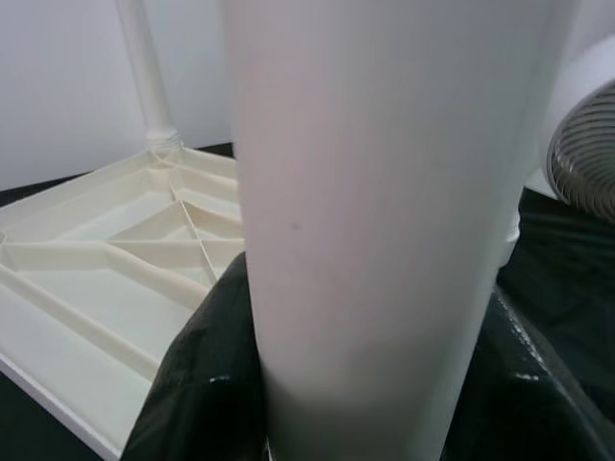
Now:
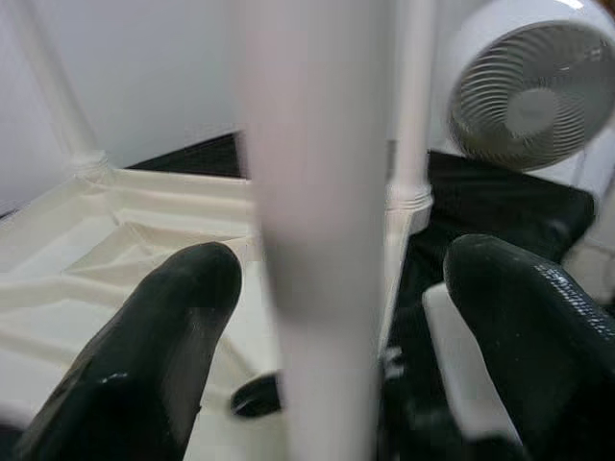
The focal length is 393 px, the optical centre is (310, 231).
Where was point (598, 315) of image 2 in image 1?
on the gripper
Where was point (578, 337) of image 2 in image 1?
on the gripper
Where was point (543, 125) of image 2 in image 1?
out of view
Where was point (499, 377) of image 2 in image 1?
on the gripper
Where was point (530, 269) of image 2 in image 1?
on the gripper
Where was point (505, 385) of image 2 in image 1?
on the gripper
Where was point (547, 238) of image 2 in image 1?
out of view
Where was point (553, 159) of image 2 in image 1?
out of view
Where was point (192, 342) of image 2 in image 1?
on the gripper
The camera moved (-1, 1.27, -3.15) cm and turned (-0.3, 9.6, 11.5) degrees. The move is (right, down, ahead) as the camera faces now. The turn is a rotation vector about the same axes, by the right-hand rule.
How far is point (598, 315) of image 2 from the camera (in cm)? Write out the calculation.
Same point in image 1: it moves with the camera, so can't triangulate
Depth ≈ 6.3 cm
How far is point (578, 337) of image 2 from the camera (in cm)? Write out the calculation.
Same point in image 1: it moves with the camera, so can't triangulate
Depth ≈ 6.0 cm
